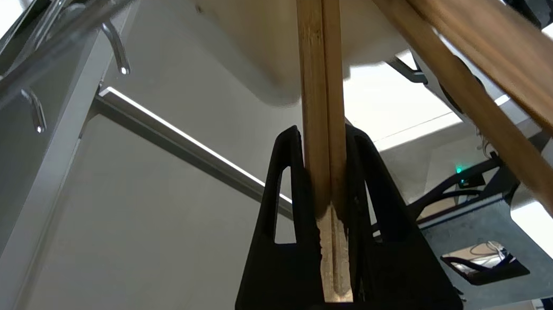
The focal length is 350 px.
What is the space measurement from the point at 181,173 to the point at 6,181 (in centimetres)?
15.3

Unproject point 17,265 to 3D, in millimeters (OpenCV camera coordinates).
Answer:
(-188, 81, 257)

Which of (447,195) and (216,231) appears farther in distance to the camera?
(216,231)

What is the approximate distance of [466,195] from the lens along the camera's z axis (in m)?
0.26

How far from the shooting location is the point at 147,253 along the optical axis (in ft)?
1.06

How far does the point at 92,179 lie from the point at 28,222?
2.33 inches

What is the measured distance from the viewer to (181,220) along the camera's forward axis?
14.46 inches

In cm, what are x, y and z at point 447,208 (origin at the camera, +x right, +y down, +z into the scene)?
(14.0, 4.4, 27.4)

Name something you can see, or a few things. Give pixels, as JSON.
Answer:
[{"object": "chopsticks", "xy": [319, 91]}]

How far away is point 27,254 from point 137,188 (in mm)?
104

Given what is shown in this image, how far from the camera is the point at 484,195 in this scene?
0.25 metres

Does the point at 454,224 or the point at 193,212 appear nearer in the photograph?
the point at 454,224

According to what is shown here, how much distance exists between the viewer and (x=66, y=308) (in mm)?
258

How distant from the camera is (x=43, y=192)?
29.0 centimetres

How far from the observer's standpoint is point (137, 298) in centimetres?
29.9

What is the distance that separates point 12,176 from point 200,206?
0.565ft

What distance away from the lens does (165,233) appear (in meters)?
0.35
